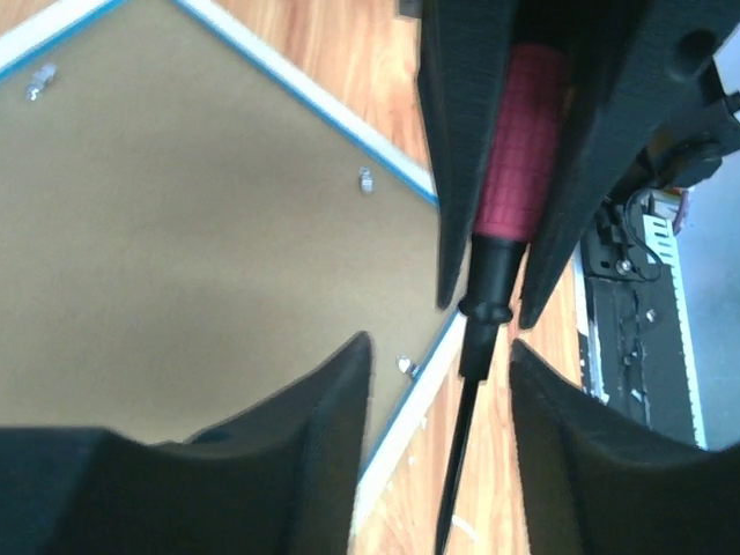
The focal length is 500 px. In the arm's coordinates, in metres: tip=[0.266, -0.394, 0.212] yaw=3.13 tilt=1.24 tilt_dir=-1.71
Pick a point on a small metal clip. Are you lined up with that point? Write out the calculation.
Small metal clip: at (42, 78)
Going straight down, the gripper lands at: (335, 405)
Gap right in the image ≈ -0.196 m
Gap up in the image ≈ 0.180 m
Image right, in the arm's axes = (cos(yaw), sin(yaw)) = (cos(3.13), sin(3.13)) = (-1.000, 0.012)
Image up, in the arm's axes = (-sin(yaw), cos(yaw)) = (-0.012, -1.000)
Move = gap right × image right + gap up × image up = -0.196 × (-1.000, 0.012) + 0.180 × (-0.012, -1.000) = (0.194, -0.182) m
New position = tip + move = (0.266, -0.394) + (0.194, -0.182) = (0.460, -0.576) m
Distance to move = √(0.194² + (-0.182)²) = 0.266 m
Lined up (within 0.02 m)? 0.266 ≥ 0.02, so no
